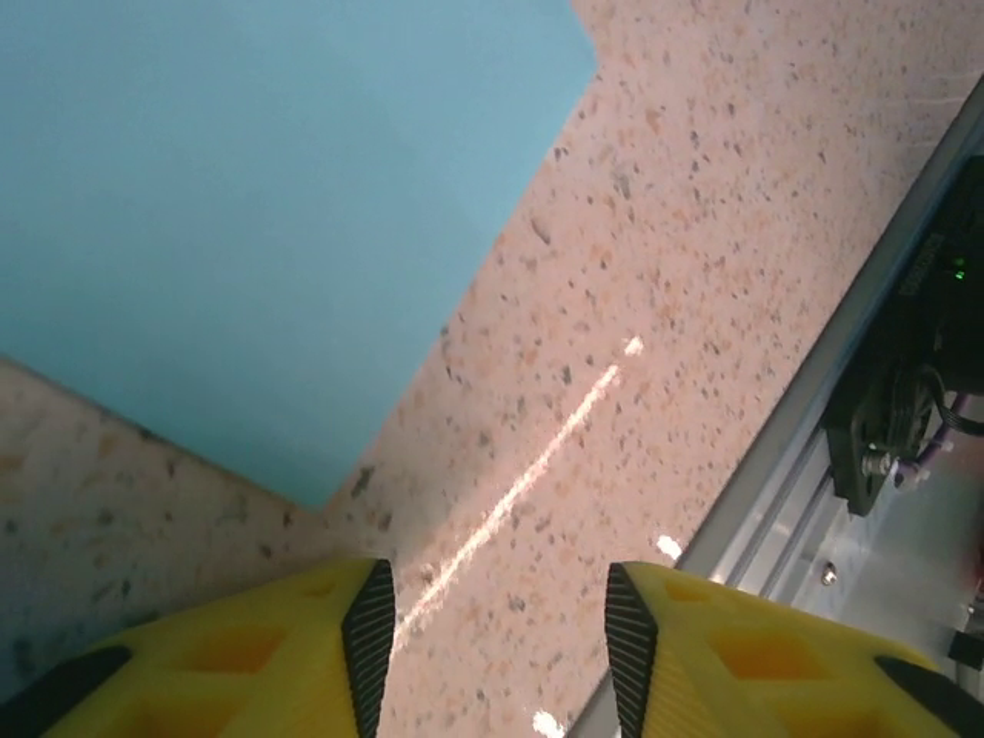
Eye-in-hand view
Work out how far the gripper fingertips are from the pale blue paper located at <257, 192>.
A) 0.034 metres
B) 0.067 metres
B
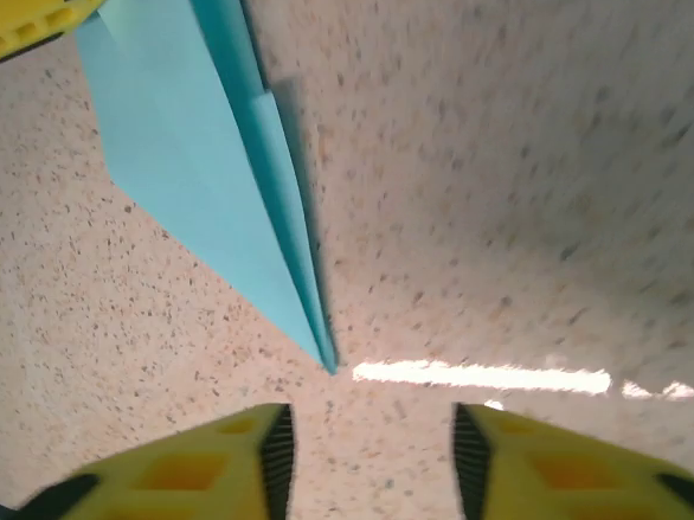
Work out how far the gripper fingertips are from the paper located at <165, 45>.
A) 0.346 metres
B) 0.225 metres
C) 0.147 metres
C
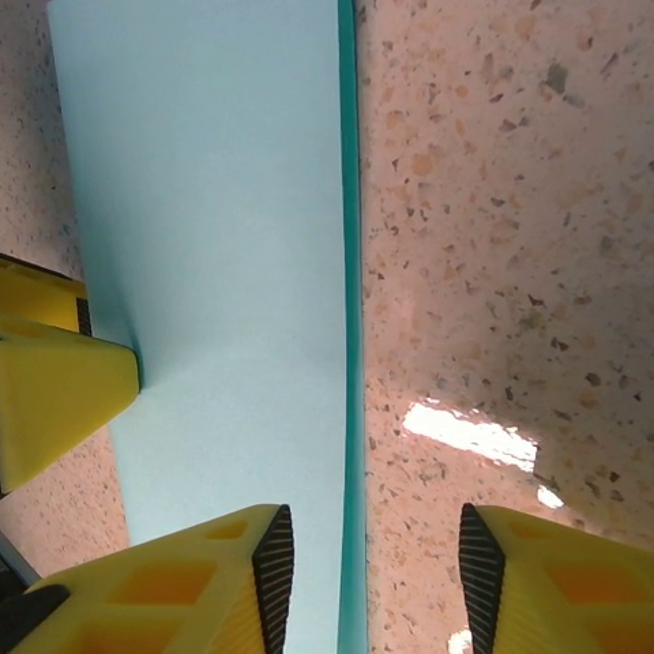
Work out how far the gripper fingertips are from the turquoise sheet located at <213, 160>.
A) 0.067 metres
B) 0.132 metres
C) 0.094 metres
C
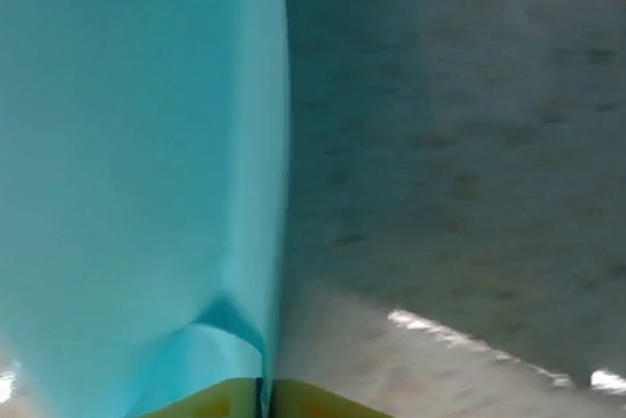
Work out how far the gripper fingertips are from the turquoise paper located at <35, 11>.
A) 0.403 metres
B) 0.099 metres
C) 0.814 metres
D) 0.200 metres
B
